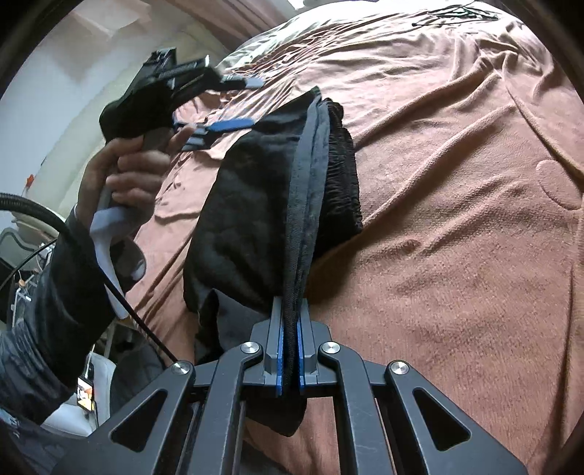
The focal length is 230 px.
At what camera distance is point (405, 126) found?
19.4 cm

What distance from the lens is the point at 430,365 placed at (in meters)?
0.105

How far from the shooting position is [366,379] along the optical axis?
0.205 feet

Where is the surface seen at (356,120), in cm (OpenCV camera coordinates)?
(8.3, -15.7, 24.4)

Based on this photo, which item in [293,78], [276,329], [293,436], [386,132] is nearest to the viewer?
[276,329]

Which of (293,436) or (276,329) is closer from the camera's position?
(276,329)

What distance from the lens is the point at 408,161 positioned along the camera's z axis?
0.577 ft

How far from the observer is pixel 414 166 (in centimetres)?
17.0

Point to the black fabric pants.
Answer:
(270,219)

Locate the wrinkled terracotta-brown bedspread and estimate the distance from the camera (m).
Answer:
(456, 238), 0.128 m

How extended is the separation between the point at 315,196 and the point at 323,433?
6.10 inches

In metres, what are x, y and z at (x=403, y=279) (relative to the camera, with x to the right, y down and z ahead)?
(0.078, 0.021, 0.142)

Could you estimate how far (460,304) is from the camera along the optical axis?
0.361 ft

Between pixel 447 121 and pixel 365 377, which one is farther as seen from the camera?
pixel 447 121

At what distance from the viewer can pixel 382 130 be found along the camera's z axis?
0.210 metres

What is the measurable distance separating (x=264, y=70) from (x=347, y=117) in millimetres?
540

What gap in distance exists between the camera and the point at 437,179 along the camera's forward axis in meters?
0.149

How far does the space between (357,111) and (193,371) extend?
31.3cm

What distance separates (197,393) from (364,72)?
0.443 metres
